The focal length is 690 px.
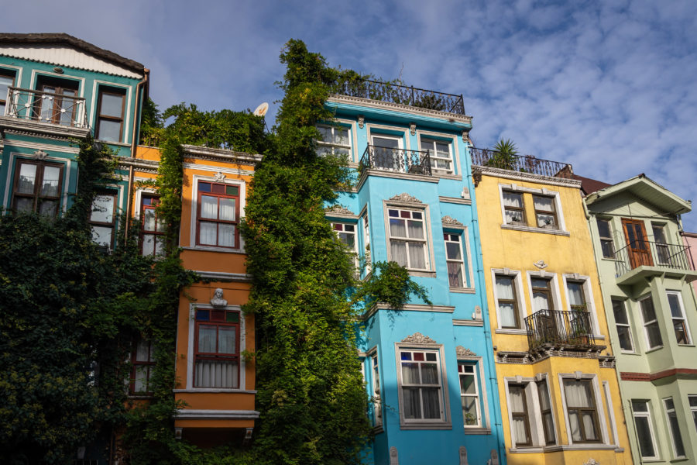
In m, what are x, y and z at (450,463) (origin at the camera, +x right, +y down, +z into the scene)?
(2.52, 5.71, 17.17)

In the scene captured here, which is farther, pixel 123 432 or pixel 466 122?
pixel 466 122

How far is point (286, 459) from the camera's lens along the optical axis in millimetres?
15844

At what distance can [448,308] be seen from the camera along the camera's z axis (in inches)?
749

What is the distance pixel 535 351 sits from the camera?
1970 centimetres

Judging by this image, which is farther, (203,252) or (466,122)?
(466,122)

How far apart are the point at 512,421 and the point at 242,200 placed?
31.3 feet

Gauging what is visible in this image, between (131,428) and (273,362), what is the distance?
140 inches

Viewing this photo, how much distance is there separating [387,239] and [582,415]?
7285 mm

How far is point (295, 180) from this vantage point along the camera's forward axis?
19672 millimetres

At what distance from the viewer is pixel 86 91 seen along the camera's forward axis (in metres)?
19.3

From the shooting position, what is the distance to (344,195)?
68.2 ft

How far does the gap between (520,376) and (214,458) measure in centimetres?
888

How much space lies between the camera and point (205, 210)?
18.4 meters

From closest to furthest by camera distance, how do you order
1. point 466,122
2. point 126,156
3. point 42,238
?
point 42,238 → point 126,156 → point 466,122

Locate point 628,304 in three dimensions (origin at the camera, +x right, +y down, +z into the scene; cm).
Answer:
(895, 229, 2217)

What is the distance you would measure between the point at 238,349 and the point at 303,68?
9652 mm

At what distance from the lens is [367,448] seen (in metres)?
17.6

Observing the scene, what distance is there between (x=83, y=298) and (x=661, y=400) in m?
16.6

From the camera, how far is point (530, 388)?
1953 cm

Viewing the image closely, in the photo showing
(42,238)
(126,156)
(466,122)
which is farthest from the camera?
(466,122)

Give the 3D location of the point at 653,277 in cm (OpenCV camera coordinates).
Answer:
(959, 143, 2183)

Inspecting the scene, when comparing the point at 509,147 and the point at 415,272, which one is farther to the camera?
the point at 509,147
